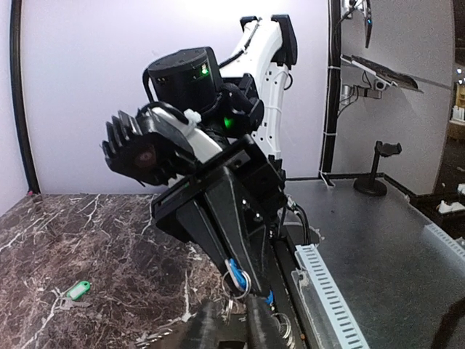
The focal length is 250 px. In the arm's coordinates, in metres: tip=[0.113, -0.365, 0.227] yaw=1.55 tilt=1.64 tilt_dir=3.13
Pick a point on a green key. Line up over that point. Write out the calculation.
Green key: at (77, 290)
Spot straight below the gripper: below the picture
Gap right in the picture ~ -0.255 m
Gap up in the picture ~ 0.175 m
Picture right, in the arm's axes = (cos(yaw), sin(yaw)) = (cos(1.55), sin(1.55)) = (0.021, 1.000)
Picture up, in the arm's axes = (-sin(yaw), cos(yaw)) = (-1.000, 0.021)
Move = gap right * picture right + gap up * picture up = -0.255 * (0.021, 1.000) + 0.175 * (-1.000, 0.021) = (-0.180, -0.251) m
New position = tip + move = (0.113, -0.365) + (-0.180, -0.251) = (-0.067, -0.616) m
Distance to move = sqrt((-0.180)**2 + (-0.251)**2) = 0.309 m
Lined up before moving (within 0.02 m)? 0.309 >= 0.02, so no
